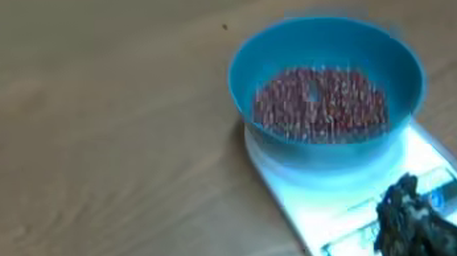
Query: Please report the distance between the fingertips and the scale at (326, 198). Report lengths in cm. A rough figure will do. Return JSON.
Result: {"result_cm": 32}
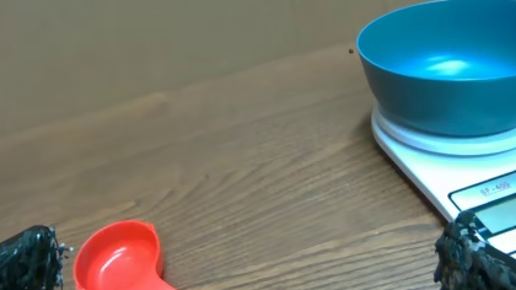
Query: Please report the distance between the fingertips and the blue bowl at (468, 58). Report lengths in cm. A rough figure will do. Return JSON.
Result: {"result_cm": 38}
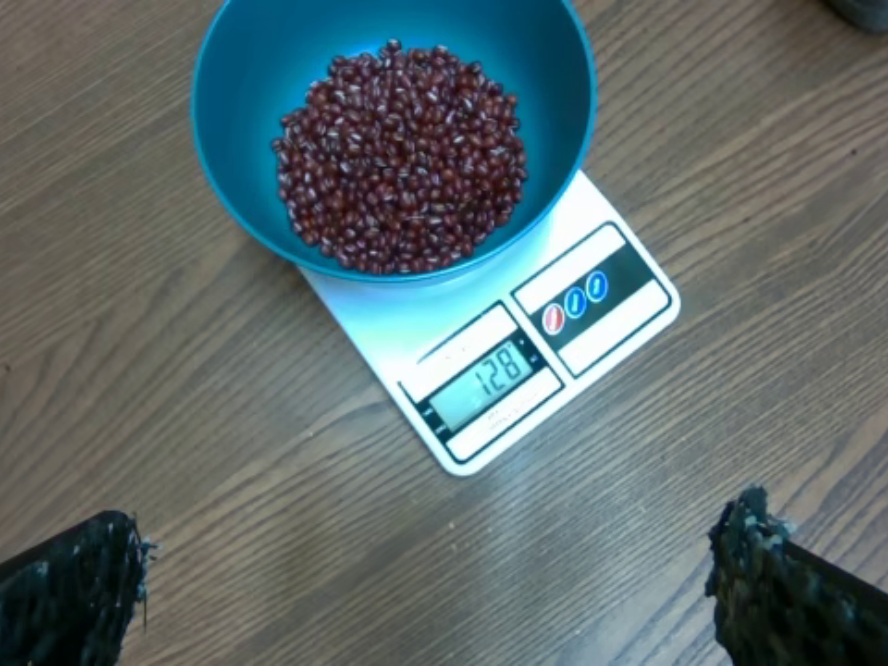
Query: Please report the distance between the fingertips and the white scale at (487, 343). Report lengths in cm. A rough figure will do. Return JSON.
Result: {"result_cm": 22}
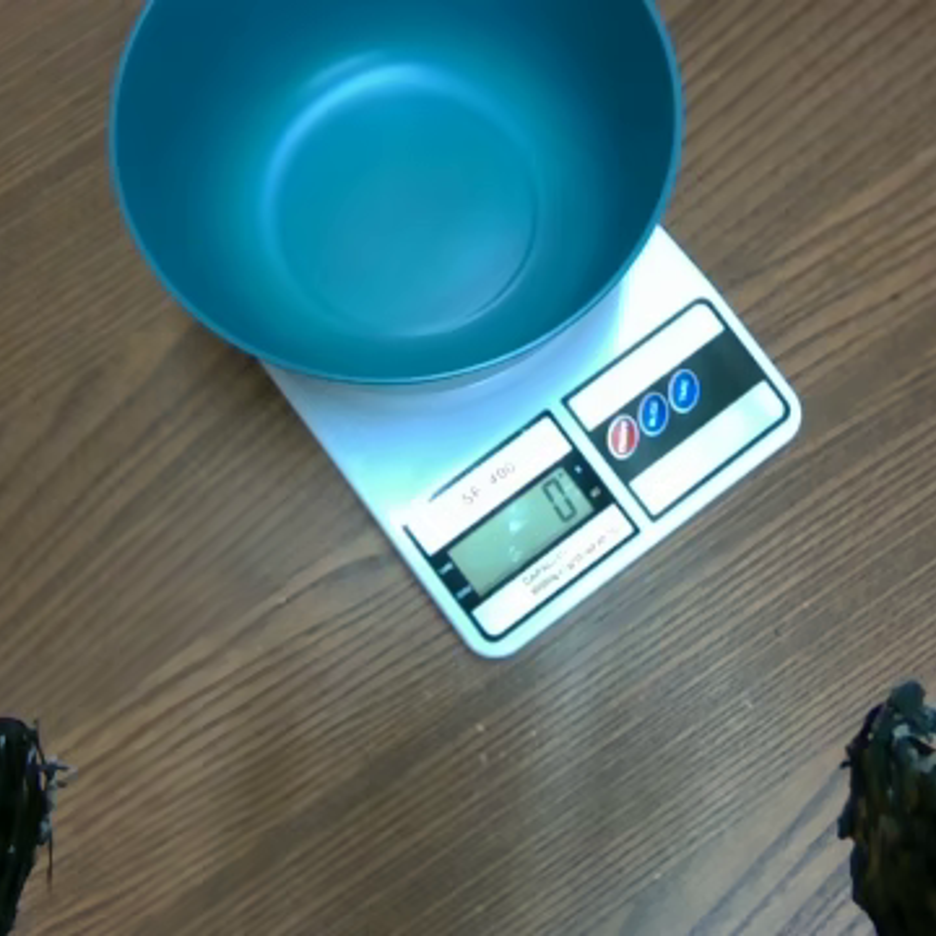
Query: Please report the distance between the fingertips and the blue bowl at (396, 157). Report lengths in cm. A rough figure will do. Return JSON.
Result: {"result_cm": 26}
